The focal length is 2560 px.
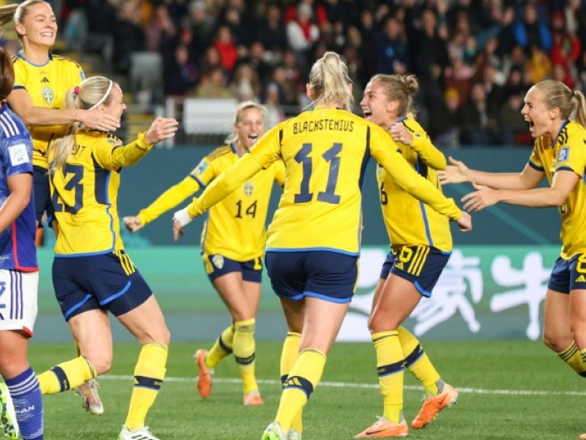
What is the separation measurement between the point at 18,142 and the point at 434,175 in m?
5.05

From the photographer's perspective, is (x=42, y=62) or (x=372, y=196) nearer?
(x=42, y=62)

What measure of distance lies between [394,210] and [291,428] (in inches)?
98.9

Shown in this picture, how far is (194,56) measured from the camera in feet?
128

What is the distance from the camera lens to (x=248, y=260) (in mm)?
20622

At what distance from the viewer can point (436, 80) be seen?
38.9 meters

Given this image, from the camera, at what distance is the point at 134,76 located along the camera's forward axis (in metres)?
38.8

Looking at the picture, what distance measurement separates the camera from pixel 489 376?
22918mm

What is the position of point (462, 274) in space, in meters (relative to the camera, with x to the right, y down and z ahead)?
(1.96, 0.63, 29.64)

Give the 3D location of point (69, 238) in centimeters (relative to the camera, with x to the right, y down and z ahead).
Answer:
(-132, 11, 1512)

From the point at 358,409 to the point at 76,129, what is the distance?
4283 millimetres

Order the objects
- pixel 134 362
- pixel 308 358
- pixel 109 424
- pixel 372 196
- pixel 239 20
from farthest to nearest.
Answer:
pixel 239 20
pixel 372 196
pixel 134 362
pixel 109 424
pixel 308 358

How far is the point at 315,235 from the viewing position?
1392 centimetres

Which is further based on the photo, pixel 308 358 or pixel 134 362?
pixel 134 362

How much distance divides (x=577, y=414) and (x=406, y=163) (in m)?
4.01

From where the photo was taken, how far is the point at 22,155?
12358 mm

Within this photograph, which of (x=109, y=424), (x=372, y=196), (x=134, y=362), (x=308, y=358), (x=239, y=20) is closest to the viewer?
(x=308, y=358)

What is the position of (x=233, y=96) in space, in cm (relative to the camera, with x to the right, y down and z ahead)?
(-84, -176, 3662)

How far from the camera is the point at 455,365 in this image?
24.6 m

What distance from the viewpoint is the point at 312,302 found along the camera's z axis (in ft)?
45.9

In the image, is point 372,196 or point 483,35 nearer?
point 372,196

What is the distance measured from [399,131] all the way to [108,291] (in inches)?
76.5

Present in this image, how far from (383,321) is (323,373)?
7.26 meters
